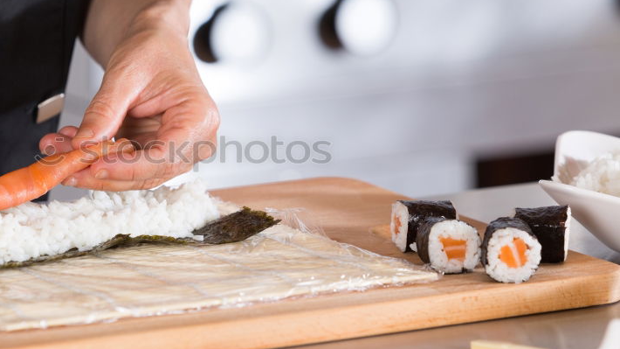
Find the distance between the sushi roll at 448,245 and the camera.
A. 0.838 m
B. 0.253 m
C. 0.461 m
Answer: A. 0.838 m
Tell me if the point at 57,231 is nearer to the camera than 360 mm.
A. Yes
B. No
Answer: B. No
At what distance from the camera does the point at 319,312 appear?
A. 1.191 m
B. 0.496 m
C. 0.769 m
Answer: C. 0.769 m
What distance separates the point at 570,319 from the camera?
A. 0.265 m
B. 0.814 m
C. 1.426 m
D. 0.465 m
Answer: B. 0.814 m
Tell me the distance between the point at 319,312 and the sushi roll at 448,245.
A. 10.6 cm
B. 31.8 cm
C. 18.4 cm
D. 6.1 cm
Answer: A. 10.6 cm
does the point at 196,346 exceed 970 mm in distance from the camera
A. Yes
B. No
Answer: B. No
